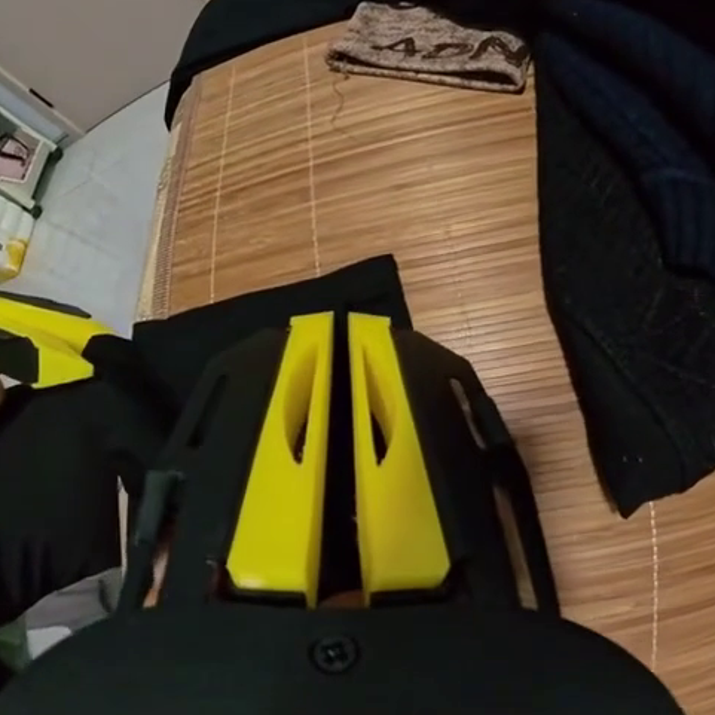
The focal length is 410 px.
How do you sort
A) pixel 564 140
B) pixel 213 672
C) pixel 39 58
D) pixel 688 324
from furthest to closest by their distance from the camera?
pixel 39 58 > pixel 564 140 > pixel 688 324 > pixel 213 672

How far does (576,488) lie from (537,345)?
0.069 metres

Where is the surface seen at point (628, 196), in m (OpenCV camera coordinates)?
(0.127, -0.073, 0.162)

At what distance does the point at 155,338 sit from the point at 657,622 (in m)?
0.327

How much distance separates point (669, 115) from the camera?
13.5 centimetres

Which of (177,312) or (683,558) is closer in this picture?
(683,558)

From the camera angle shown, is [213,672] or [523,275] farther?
[523,275]

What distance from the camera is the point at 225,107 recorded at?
12.42 inches

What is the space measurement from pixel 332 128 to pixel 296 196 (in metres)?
0.061

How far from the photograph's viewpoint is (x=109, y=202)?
149.2cm

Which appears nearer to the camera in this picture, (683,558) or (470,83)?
(683,558)

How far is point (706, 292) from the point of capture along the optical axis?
140 millimetres

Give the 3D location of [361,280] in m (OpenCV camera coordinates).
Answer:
(0.003, -0.042, 0.225)

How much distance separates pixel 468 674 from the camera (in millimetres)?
44

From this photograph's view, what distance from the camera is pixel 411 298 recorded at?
0.215 meters

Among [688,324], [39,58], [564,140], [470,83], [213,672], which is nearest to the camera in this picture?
[213,672]

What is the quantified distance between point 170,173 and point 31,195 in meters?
2.248

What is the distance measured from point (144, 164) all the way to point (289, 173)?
161.0cm

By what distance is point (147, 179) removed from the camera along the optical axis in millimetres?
1434

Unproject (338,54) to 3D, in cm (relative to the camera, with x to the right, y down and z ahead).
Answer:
(-1.4, -23.6, 27.2)

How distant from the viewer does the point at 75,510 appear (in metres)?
0.294

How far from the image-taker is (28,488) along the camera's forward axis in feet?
0.950

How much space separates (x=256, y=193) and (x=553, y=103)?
20.0cm
